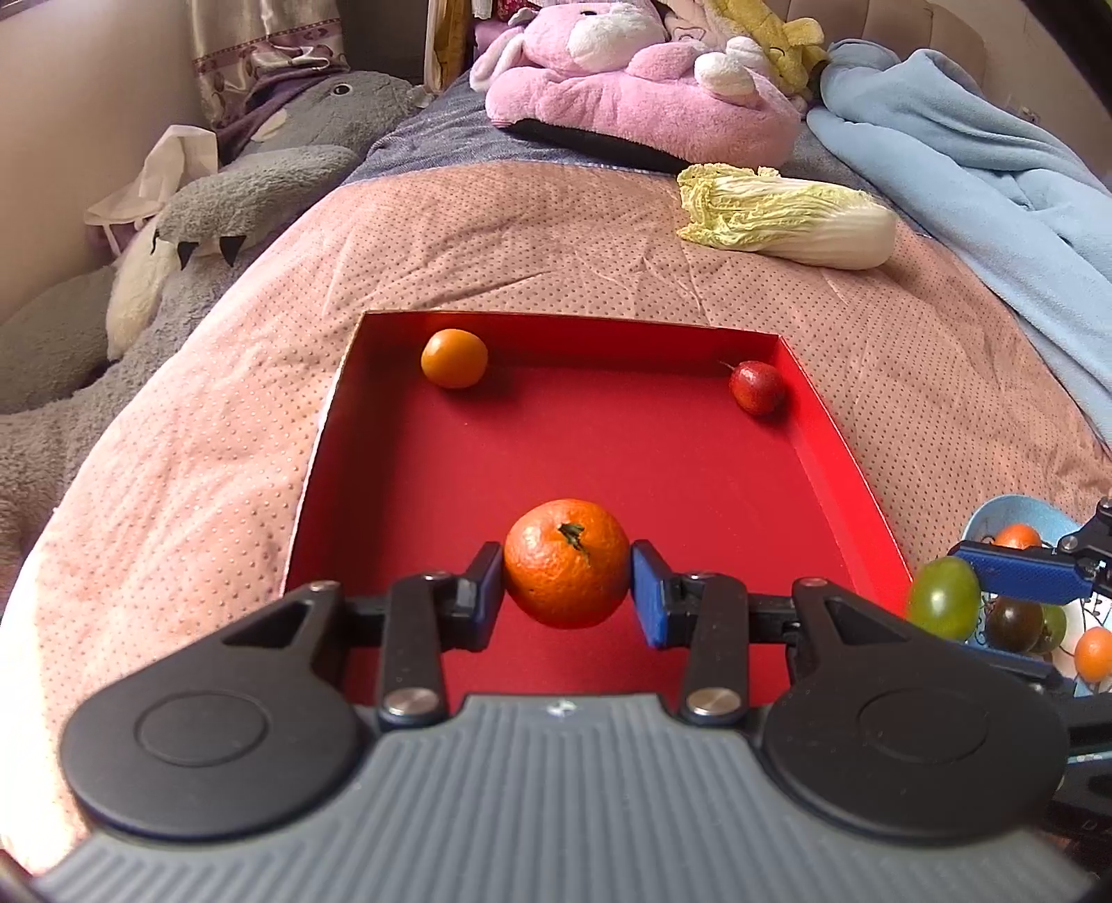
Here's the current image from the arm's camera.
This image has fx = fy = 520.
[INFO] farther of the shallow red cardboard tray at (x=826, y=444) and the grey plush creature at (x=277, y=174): grey plush creature
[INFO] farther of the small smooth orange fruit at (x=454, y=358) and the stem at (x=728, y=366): stem
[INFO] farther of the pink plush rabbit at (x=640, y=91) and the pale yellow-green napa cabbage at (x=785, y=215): pink plush rabbit
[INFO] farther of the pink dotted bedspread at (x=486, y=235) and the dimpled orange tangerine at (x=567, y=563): pink dotted bedspread
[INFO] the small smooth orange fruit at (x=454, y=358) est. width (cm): 3.4
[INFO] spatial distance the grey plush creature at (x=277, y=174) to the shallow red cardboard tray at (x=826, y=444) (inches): 30.8
